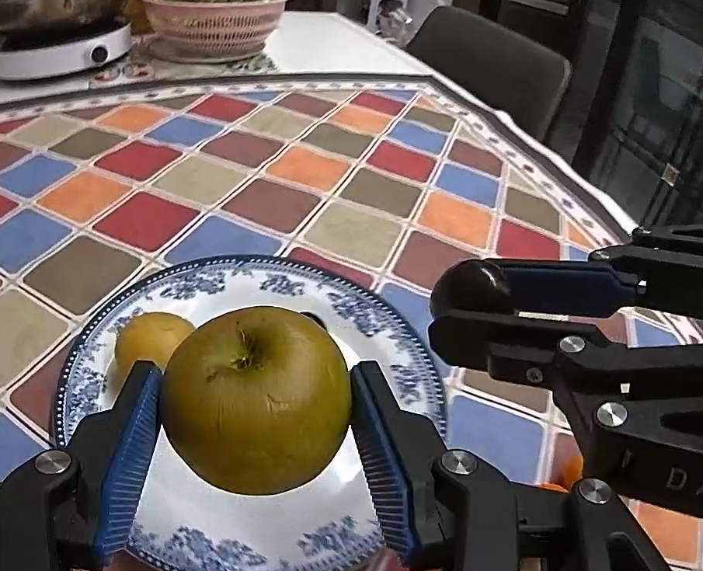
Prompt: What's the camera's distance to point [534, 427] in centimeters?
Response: Approx. 28.1 centimeters

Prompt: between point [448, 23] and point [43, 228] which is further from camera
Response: Point [448, 23]

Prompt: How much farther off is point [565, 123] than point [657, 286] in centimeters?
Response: Approx. 140.6 centimeters

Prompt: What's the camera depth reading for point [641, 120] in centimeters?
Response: Approx. 120.9 centimeters

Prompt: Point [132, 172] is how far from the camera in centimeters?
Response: Approx. 40.4 centimeters

